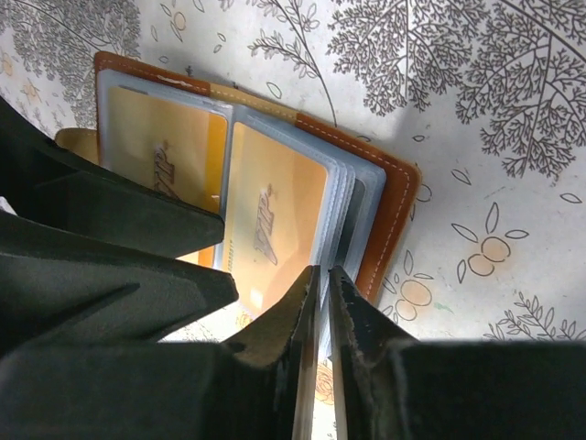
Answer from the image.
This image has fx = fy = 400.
> I need to know which is nearer the camera, point (3, 59) or point (350, 198).
[1] point (350, 198)
[2] point (3, 59)
[1]
> Give the depth of point (91, 324) relative to the camera.
[1] 9.0 centimeters
[2] 32.5 centimeters
[3] 21.2 centimeters
[4] 13.8 centimeters
[4]
> Range to point (571, 335)?
[1] 35.2 centimeters
[2] 12.3 centimeters
[3] 20.8 centimeters
[4] 59.4 centimeters
[2]
